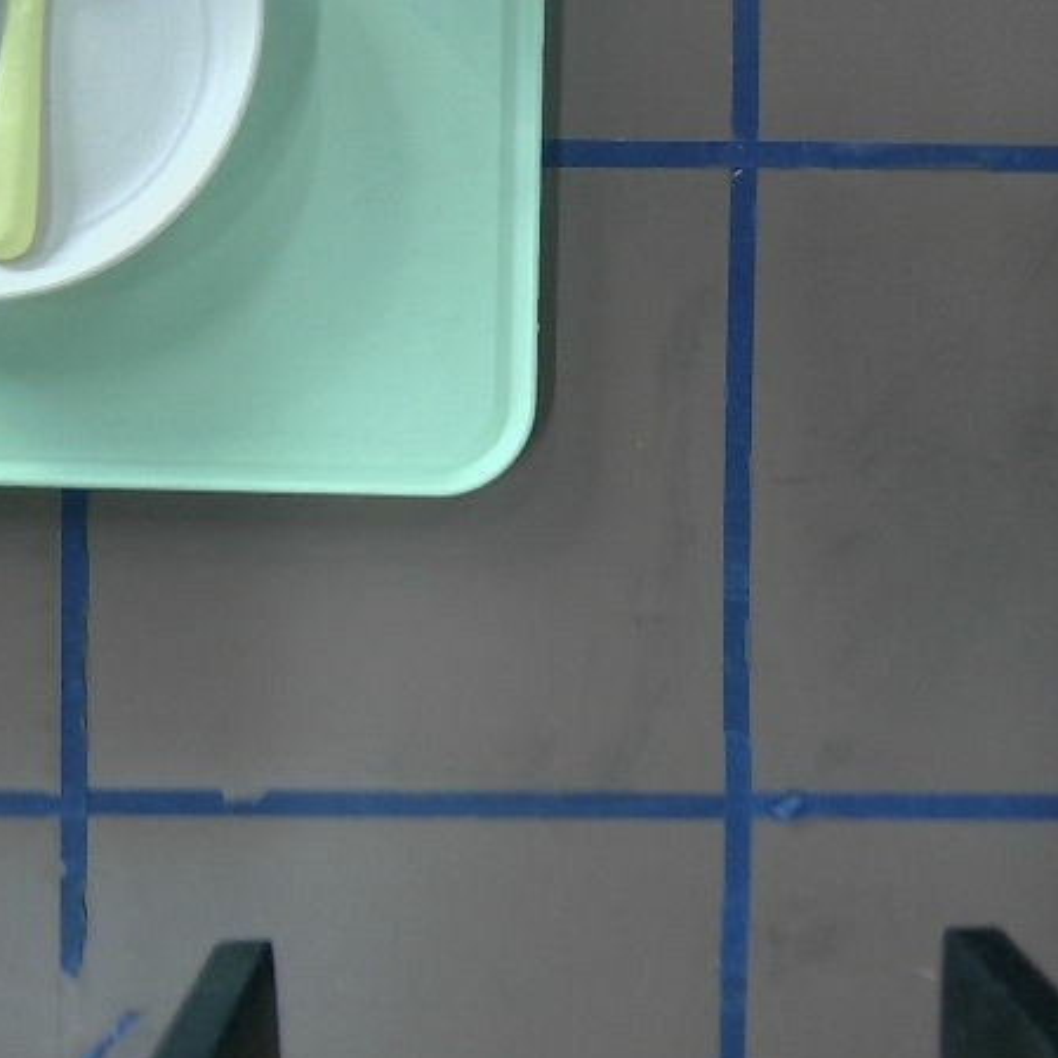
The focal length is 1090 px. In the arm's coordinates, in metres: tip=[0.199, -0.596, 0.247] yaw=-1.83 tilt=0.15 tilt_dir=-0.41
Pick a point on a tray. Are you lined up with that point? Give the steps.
Tray: pixel (323, 333)
Going straight down, the gripper lands at: (547, 754)
Error right in the image ≈ -0.077 m
Error up in the image ≈ 0.154 m
Image right, in the arm's axes = (cos(yaw), sin(yaw)) = (cos(-1.83), sin(-1.83)) = (-0.256, -0.967)
Image up, in the arm's axes = (-sin(yaw), cos(yaw)) = (0.967, -0.256)
Move = error right × image right + error up × image up = -0.077 × (-0.256, -0.967) + 0.154 × (0.967, -0.256) = (0.169, 0.035) m
Target = tip + move = (0.199, -0.596) + (0.169, 0.035) = (0.368, -0.561) m
Distance to move = √(0.169² + 0.035²) = 0.173 m
Lined up (within 0.02 m)? 0.173 ≥ 0.02, so no
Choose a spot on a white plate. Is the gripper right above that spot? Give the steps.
White plate: pixel (151, 74)
Going straight down, the gripper lands at: (547, 754)
Error right in the image ≈ -0.135 m
Error up in the image ≈ 0.248 m
Image right, in the arm's axes = (cos(yaw), sin(yaw)) = (cos(-1.83), sin(-1.83)) = (-0.256, -0.967)
Image up, in the arm's axes = (-sin(yaw), cos(yaw)) = (0.967, -0.256)
Move = error right × image right + error up × image up = -0.135 × (-0.256, -0.967) + 0.248 × (0.967, -0.256) = (0.274, 0.067) m
Target = tip + move = (0.199, -0.596) + (0.274, 0.067) = (0.473, -0.529) m
Distance to move = √(0.274² + 0.067²) = 0.282 m
Lined up (within 0.02 m)? 0.282 ≥ 0.02, so no
